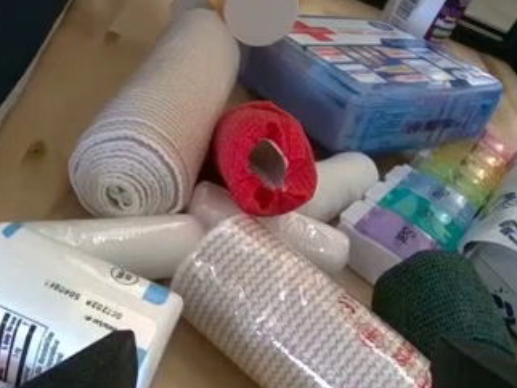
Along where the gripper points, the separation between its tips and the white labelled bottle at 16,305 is 3 cm.
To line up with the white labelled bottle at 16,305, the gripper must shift left.
